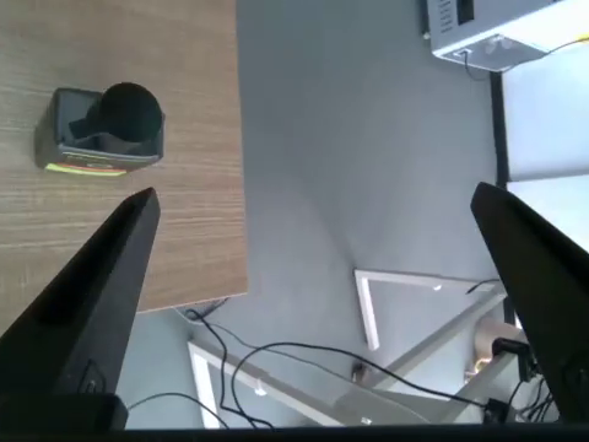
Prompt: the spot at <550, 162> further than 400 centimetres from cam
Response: no

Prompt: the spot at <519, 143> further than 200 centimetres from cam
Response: yes

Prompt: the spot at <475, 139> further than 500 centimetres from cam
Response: no

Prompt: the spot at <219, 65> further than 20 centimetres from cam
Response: yes

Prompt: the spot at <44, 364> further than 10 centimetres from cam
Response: no

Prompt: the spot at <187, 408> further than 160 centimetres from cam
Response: no

